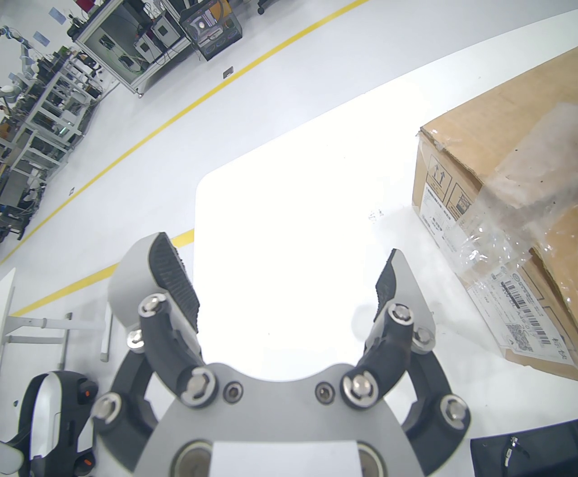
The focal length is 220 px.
Need depth of the surface at (73, 89) from the camera. Give it in m. Format: JSON
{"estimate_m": 3.42}
Could you tell me how far apart the surface at (79, 396) and the surface at (73, 89) really are? Give it in m. Format: JSON
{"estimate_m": 4.85}
Which is closer: the surface at (202, 38), the surface at (79, 396)? Format: JSON
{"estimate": "surface at (79, 396)"}
